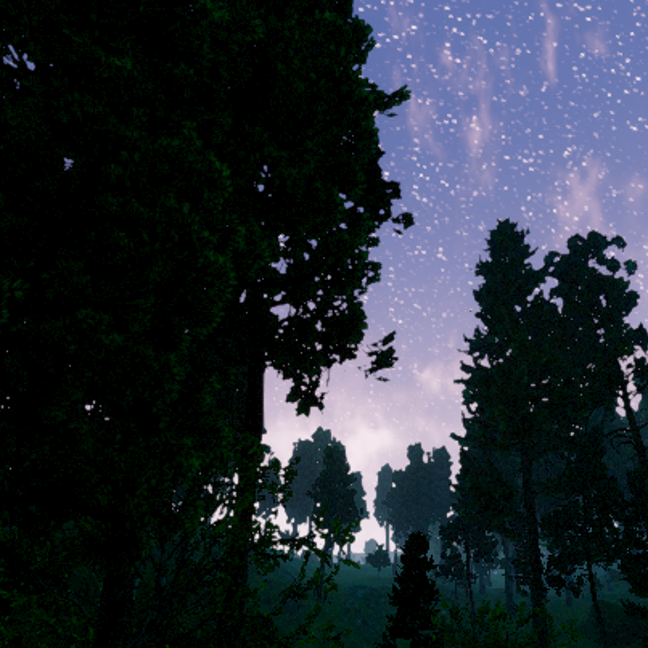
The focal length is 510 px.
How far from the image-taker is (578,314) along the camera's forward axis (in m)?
76.8

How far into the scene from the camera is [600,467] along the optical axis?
6233 centimetres

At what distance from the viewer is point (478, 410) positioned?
72514 mm

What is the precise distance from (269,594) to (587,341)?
59563 mm

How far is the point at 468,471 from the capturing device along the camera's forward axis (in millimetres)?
67652

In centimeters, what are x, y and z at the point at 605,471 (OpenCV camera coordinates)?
(3521, 1858, 6035)

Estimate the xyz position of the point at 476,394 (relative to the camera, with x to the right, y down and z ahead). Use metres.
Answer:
(21.48, 10.09, 69.76)

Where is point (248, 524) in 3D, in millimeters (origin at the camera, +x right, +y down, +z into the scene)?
(-4071, 11135, 27782)

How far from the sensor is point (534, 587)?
200ft

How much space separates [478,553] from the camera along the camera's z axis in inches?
2860

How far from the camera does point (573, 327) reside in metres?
74.8

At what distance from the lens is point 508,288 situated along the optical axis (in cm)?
7796

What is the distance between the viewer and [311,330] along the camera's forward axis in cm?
2275
